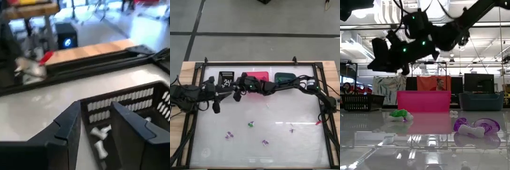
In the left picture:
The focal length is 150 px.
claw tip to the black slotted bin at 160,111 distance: 19.8 cm.
